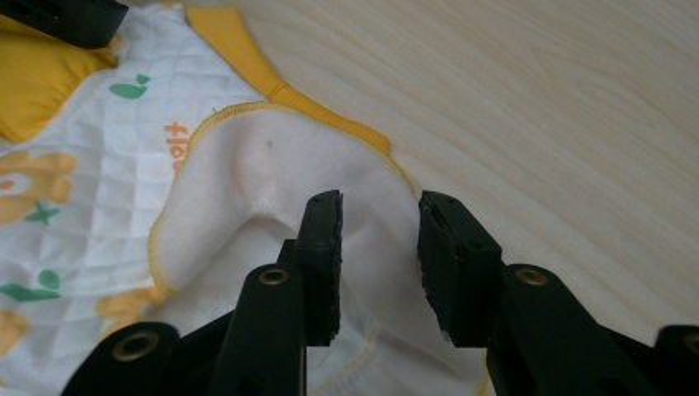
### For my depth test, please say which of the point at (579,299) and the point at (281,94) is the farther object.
point at (281,94)

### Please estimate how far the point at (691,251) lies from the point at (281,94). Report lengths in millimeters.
185

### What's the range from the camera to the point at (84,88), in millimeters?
153

